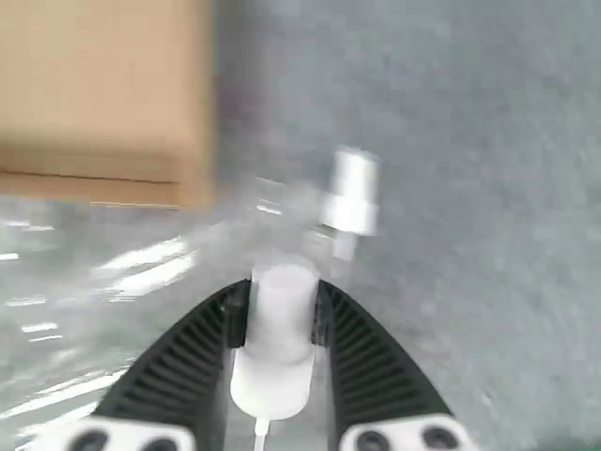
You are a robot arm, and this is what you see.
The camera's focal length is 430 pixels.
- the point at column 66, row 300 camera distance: 240 mm
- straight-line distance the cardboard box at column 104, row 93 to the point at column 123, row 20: 36 mm
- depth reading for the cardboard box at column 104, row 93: 214 mm
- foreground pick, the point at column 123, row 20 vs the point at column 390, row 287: The point at column 123, row 20
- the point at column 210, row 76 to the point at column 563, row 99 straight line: 186 mm
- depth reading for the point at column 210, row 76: 216 mm
